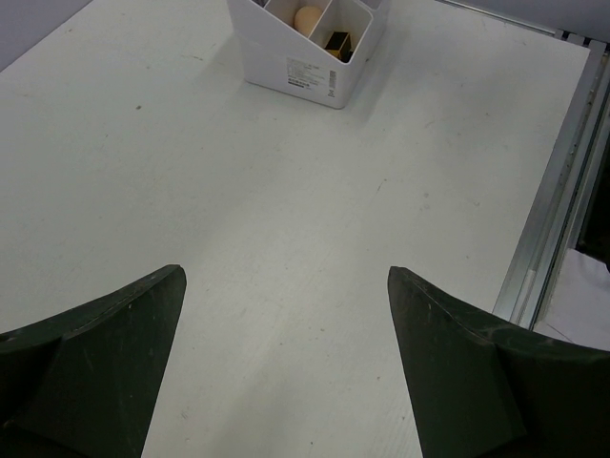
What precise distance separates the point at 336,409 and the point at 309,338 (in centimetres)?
6.6

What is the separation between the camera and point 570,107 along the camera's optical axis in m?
0.47

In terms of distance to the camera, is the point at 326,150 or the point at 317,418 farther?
the point at 326,150

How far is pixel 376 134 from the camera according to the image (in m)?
0.46

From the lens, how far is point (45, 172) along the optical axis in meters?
0.45

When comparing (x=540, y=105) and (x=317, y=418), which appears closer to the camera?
(x=317, y=418)

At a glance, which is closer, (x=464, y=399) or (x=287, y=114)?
(x=464, y=399)

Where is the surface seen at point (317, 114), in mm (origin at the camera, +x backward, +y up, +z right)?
(-474, 149, 25)

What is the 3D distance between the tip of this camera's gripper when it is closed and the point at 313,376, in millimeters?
223

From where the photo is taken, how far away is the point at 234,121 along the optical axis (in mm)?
473

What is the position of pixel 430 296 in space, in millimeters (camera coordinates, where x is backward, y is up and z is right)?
(-107, -18, 38)

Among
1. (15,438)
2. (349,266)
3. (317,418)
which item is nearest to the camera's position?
(15,438)

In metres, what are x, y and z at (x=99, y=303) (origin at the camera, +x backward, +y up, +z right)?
(-0.101, -0.019, -0.054)

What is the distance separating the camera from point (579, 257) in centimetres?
38.1

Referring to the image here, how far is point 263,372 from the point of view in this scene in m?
0.34

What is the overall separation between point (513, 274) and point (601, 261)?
9.4cm

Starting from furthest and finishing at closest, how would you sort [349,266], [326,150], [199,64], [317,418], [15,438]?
[199,64], [326,150], [349,266], [317,418], [15,438]

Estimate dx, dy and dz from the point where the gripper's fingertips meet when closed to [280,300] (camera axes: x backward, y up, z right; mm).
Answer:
(-223, -50, -12)

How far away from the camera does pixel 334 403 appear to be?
0.33 m

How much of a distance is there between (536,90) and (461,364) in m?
0.53

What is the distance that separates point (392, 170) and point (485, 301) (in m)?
0.17

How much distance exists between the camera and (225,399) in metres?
0.33

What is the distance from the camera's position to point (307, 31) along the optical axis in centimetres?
45.2

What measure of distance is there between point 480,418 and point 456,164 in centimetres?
40.9

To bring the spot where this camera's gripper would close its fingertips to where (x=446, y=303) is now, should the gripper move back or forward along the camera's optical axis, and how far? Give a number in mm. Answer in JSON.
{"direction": "back", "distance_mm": 49}

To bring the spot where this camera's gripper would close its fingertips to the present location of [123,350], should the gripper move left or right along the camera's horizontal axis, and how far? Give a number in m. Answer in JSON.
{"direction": "left", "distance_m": 0.042}
